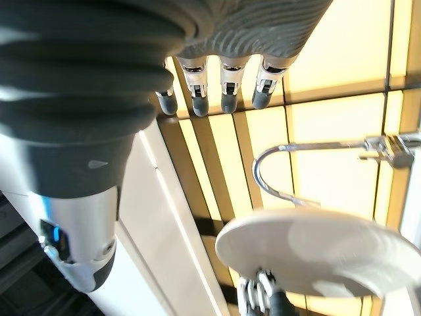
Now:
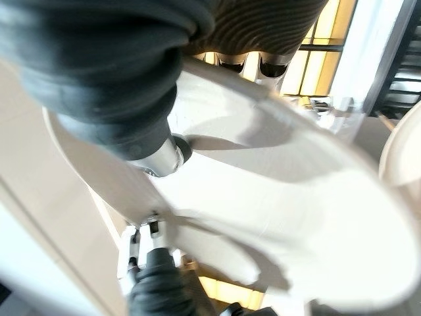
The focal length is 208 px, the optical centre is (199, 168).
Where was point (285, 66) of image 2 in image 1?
on the gripper
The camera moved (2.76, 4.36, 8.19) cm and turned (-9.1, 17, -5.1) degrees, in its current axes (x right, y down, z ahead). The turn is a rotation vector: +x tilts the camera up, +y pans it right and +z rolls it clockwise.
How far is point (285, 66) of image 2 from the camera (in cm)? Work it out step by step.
In image 1: it moves with the camera, so can't triangulate
Depth ≈ 10.3 cm
